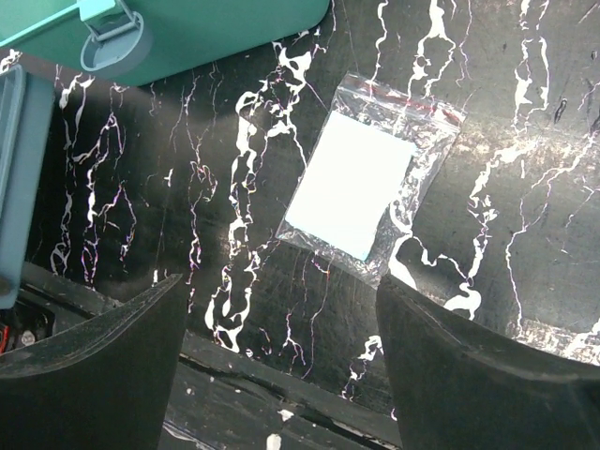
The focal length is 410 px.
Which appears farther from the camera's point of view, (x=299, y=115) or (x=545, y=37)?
(x=299, y=115)

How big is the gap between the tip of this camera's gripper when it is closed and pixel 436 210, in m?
0.167

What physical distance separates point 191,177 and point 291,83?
11.8 cm

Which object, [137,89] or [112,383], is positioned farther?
[137,89]

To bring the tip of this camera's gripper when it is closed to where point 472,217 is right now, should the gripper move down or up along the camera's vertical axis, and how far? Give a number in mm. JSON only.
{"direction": "up", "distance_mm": 26}

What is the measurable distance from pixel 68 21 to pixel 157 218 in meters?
0.176

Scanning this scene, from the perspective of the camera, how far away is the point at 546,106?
253mm

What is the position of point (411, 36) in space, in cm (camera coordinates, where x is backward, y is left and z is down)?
(-28.1, -7.6, -12.9)

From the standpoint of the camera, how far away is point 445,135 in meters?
0.272

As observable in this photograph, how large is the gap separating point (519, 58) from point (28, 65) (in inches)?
18.50

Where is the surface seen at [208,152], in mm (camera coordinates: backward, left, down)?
(-346, 78, -62)

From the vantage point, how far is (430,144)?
0.275 metres

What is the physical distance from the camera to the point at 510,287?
26.5 centimetres

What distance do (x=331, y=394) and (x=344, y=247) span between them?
0.117 meters

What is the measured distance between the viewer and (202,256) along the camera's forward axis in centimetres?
35.3

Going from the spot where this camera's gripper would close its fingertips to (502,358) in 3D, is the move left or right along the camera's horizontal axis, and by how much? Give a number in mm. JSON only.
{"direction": "right", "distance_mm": 44}

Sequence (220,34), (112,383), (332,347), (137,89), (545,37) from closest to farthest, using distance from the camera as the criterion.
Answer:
1. (112,383)
2. (545,37)
3. (220,34)
4. (332,347)
5. (137,89)

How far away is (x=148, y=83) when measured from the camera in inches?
14.47

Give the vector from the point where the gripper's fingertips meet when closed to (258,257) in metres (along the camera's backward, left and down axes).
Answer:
(-0.184, 0.027, 0.006)

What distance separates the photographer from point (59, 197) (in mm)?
419

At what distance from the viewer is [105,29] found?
0.236m

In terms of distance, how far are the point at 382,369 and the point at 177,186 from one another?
0.229m

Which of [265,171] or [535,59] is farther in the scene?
[265,171]

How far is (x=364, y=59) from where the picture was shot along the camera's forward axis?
0.964ft

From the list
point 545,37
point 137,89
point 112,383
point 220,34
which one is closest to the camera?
point 112,383

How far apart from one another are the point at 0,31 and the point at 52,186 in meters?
0.191

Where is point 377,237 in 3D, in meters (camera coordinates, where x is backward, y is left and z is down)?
(-0.295, -0.055, 0.009)
